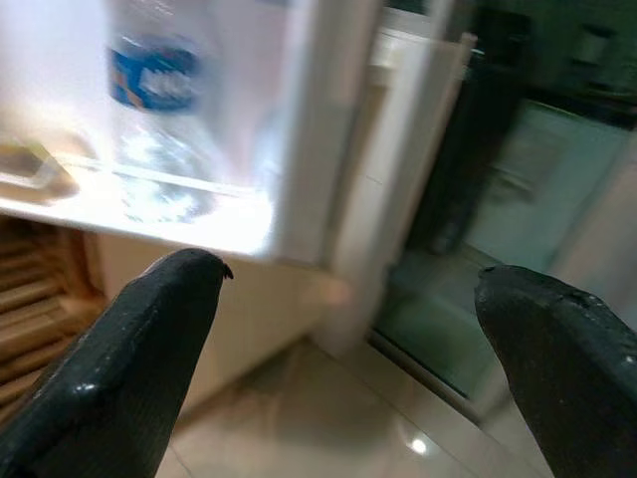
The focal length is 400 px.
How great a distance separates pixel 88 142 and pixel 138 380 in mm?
309

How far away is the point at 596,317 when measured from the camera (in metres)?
0.067

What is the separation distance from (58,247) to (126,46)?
32.9cm

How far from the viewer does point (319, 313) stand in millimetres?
936

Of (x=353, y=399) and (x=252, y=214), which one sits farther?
(x=353, y=399)

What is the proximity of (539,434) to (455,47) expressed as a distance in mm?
824

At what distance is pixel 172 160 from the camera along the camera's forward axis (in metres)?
0.299

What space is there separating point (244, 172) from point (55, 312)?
377 mm

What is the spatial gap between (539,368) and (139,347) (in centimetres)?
7.0

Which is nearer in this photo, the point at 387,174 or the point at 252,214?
the point at 252,214

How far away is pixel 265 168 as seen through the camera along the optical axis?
0.324 m

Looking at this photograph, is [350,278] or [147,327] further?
[350,278]

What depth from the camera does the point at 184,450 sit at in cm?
81.9

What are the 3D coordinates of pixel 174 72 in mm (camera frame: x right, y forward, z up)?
(-95, 266, 106)

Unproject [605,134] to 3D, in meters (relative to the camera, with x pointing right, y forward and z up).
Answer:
(0.682, 0.963, 0.233)

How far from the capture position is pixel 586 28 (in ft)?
2.866

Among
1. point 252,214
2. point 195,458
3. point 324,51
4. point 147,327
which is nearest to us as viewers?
point 147,327

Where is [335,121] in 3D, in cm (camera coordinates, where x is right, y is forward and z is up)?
(1.1, 28.0, 7.7)

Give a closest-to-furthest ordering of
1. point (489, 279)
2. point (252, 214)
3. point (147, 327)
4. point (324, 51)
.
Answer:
point (147, 327) < point (489, 279) < point (324, 51) < point (252, 214)

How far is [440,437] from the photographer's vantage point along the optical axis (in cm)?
90.6

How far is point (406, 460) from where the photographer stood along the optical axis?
85.6 centimetres

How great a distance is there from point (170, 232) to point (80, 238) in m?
0.225

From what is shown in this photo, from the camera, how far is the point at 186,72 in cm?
26.7
